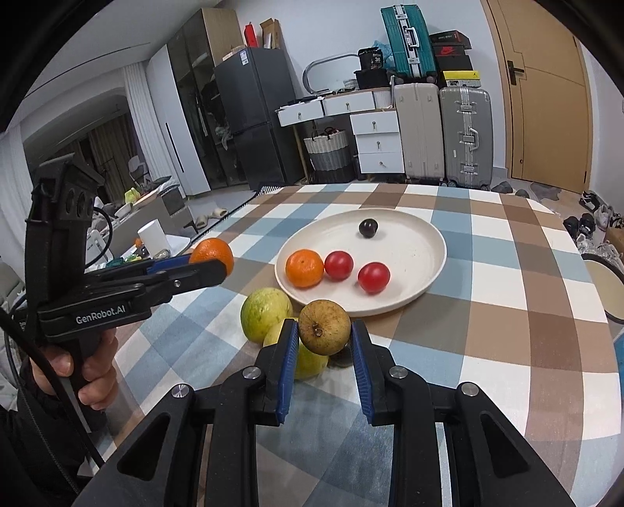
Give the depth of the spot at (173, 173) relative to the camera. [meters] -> approximately 2.842 meters
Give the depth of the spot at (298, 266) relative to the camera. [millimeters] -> approximately 258 millimeters
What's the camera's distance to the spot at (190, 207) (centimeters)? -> approximately 279.5 centimeters
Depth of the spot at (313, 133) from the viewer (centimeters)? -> approximately 193.6 centimeters
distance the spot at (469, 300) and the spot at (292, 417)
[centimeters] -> approximately 19.8 centimeters
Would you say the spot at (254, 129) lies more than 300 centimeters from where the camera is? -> no
